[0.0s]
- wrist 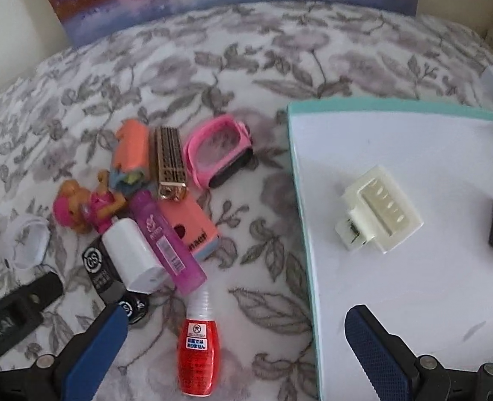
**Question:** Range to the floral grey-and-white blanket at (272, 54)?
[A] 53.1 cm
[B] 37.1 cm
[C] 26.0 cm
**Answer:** C

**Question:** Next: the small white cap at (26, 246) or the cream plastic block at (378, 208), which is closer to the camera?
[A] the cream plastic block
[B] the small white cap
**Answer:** A

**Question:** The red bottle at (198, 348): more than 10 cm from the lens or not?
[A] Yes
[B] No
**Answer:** A

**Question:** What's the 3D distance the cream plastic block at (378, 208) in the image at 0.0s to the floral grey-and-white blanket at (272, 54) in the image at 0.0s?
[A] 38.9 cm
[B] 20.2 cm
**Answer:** B

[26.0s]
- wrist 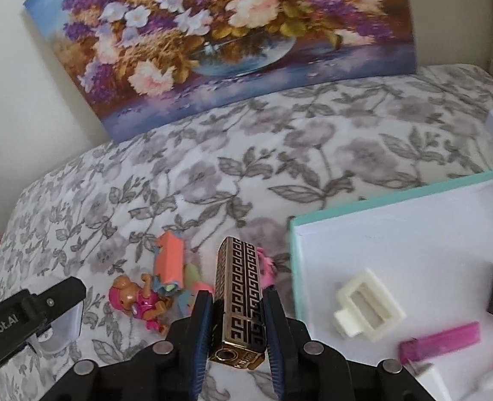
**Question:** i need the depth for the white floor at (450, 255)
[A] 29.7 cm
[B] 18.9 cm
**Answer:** B

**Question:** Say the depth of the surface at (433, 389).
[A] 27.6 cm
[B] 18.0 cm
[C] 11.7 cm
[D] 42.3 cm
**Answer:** C

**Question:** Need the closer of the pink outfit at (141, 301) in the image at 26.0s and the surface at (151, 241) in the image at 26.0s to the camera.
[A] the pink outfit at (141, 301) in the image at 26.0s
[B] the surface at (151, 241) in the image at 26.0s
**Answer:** A

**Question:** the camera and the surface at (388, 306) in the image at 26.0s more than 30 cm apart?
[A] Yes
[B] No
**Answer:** B

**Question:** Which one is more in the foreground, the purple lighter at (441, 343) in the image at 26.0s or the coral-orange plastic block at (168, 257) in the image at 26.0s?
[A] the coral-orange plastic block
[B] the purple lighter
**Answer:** B

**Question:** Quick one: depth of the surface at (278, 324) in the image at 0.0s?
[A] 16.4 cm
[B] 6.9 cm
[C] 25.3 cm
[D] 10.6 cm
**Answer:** A

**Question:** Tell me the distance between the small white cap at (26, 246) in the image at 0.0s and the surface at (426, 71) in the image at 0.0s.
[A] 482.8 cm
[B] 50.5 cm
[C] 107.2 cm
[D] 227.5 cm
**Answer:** B

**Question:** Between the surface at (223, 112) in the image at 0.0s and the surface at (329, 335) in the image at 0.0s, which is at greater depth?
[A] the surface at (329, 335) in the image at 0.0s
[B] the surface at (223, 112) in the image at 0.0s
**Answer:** B

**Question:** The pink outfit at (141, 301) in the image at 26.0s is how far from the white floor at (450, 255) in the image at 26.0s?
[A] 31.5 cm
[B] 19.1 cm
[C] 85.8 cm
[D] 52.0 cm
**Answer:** A

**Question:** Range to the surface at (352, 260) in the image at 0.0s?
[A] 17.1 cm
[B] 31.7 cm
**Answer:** A

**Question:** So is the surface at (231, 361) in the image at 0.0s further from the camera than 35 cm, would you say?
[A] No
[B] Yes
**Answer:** A

